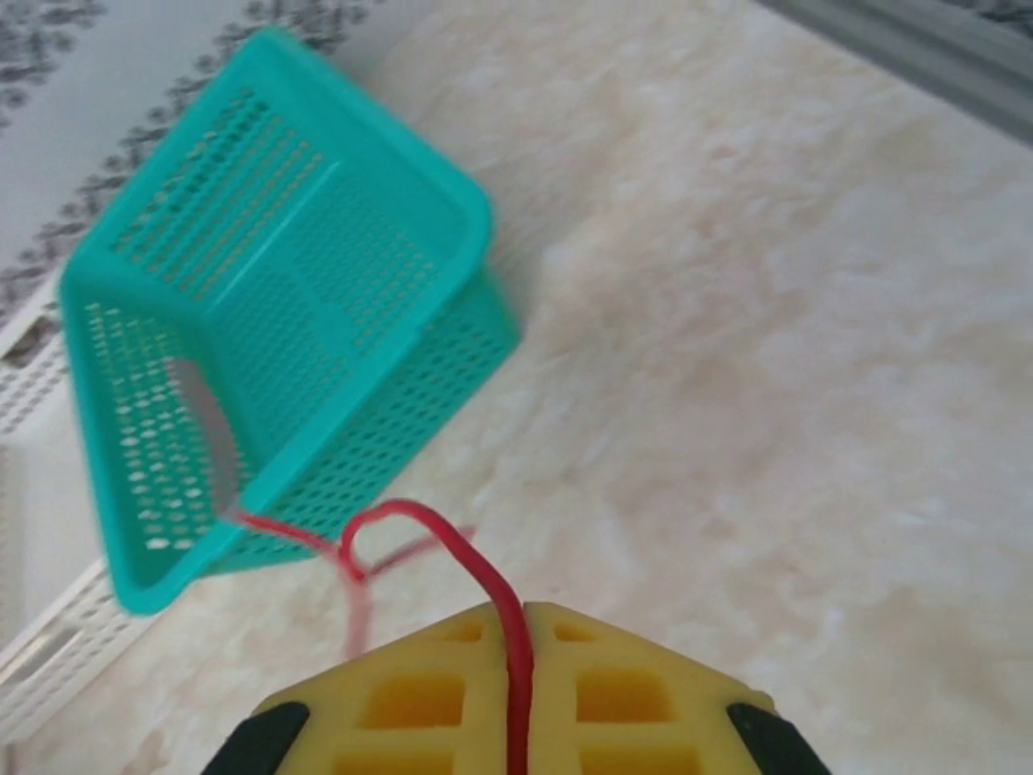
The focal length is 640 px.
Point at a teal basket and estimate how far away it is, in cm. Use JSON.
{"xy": [292, 249], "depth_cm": 51.8}
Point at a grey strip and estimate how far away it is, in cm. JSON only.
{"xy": [941, 47], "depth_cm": 32.4}
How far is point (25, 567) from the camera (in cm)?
55.4
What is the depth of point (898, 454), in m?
0.254
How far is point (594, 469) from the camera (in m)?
0.320
